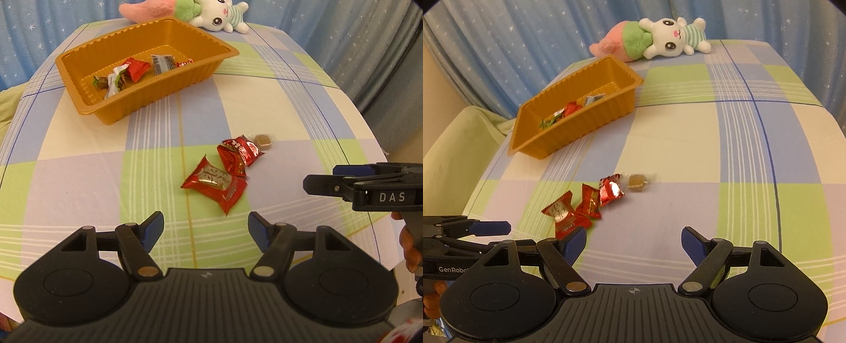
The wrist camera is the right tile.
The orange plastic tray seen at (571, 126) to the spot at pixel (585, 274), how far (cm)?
24.1 centimeters
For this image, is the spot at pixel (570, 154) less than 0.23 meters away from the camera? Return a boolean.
false
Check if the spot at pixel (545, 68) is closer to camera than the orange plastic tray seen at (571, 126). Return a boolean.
false
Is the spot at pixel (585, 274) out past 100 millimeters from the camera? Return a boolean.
true
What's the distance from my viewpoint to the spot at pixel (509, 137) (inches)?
19.6 inches
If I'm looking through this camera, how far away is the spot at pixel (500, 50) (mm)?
750 millimeters
